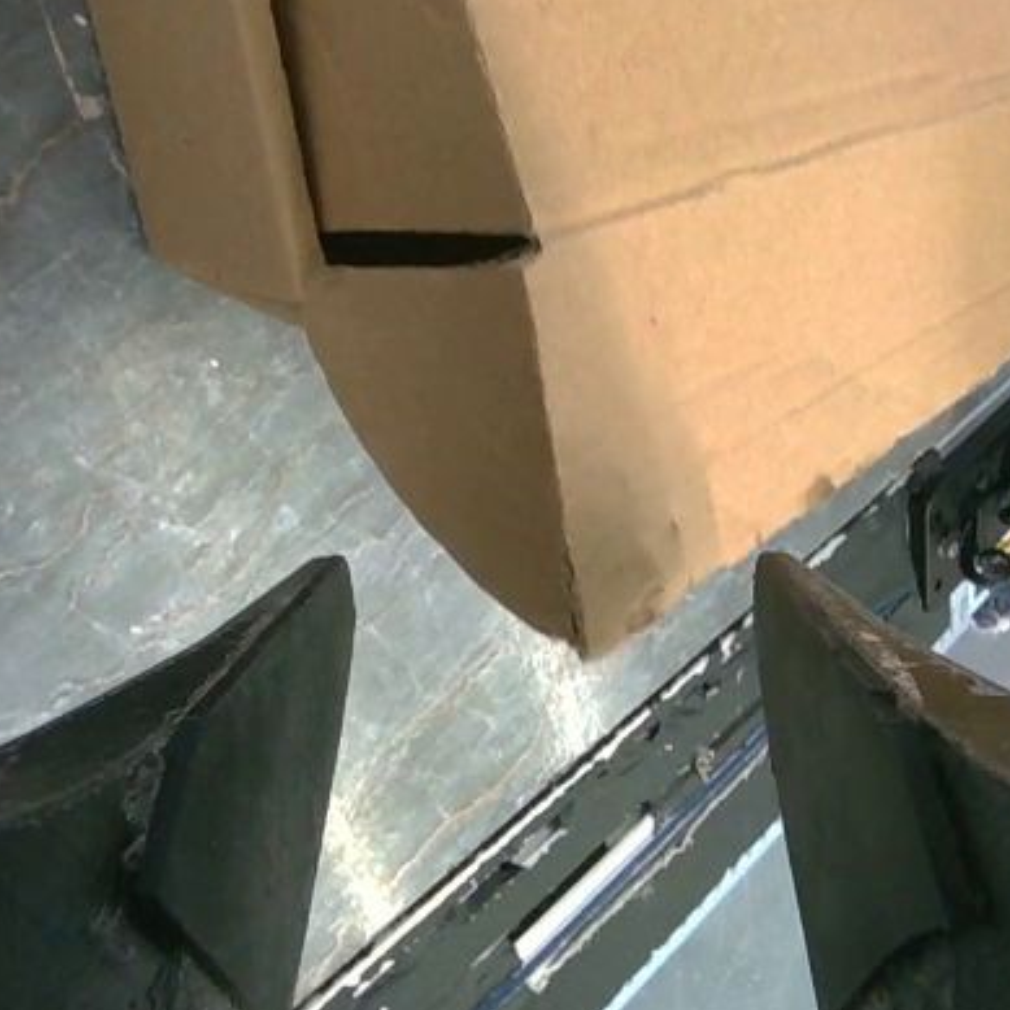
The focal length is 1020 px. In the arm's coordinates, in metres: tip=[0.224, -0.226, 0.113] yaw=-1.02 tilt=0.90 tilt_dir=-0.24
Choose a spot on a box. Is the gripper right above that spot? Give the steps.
Box: at (715, 141)
Going straight down, the gripper lands at: (539, 575)
Gap right in the picture ~ 0.027 m
Gap up in the picture ~ 0.061 m
Picture right, in the arm's axes = (cos(yaw), sin(yaw)) = (cos(-1.02), sin(-1.02)) = (0.523, -0.852)
Picture up, in the arm's axes = (-sin(yaw), cos(yaw)) = (0.852, 0.523)
Move = gap right * picture right + gap up * picture up = 0.027 * (0.523, -0.852) + 0.061 * (0.852, 0.523) = (0.066, 0.009) m
Target = tip + move = (0.224, -0.226) + (0.066, 0.009) = (0.290, -0.217) m
Length of the move = sqrt(0.066**2 + 0.009**2) = 0.067 m
Lined up (within 0.02 m)? 0.067 >= 0.02, so no
